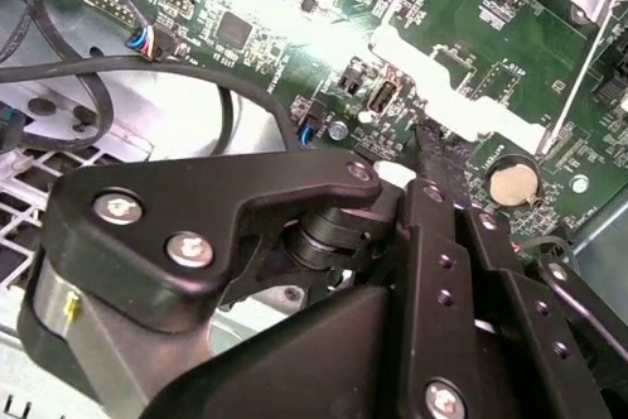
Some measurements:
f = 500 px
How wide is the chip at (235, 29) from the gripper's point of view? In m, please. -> 0.011
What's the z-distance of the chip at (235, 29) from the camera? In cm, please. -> 18.3
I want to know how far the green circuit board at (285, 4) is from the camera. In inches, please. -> 7.0
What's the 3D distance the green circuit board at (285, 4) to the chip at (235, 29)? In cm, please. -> 2.2
